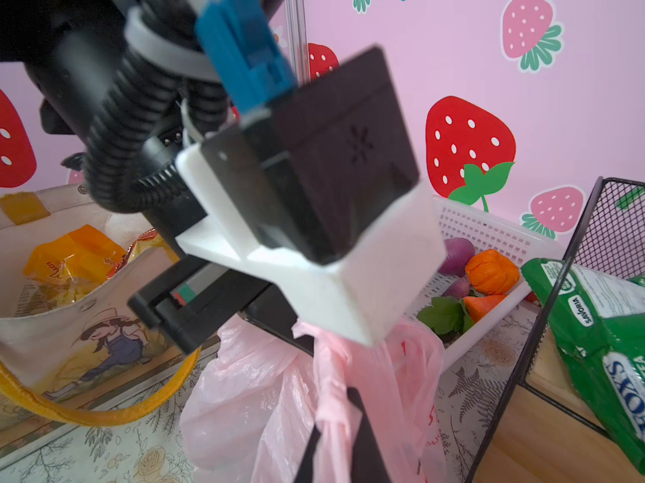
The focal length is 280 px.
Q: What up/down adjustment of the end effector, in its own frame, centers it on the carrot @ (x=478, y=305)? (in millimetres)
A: 148 mm down
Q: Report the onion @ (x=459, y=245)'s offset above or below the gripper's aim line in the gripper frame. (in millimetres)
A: 132 mm down
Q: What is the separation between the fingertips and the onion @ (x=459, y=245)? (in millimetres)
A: approx. 445 mm
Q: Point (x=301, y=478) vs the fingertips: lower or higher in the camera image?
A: lower
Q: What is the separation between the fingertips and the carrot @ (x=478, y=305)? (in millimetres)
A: approx. 336 mm
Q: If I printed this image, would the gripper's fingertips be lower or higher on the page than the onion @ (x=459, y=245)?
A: lower
